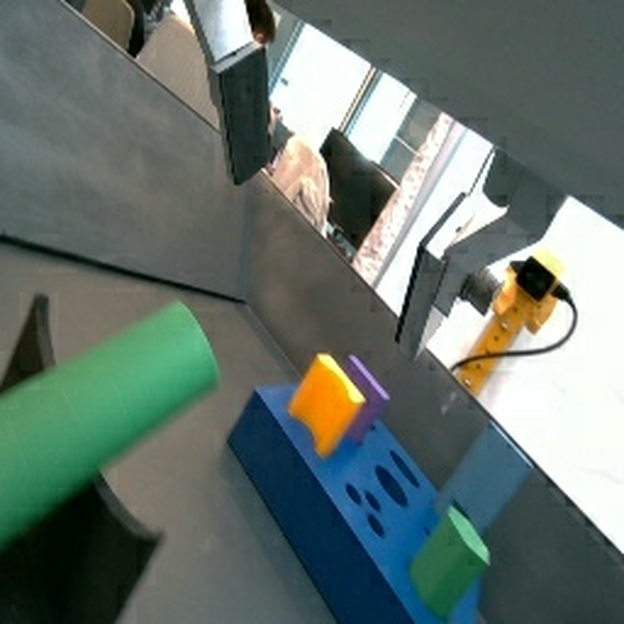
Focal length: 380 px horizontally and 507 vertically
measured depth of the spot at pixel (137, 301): 41.9 cm
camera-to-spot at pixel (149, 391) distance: 17.0 cm
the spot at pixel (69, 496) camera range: 15.6 cm
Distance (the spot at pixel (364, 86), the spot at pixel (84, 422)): 408.3 cm
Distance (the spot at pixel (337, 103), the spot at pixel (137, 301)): 397.4 cm
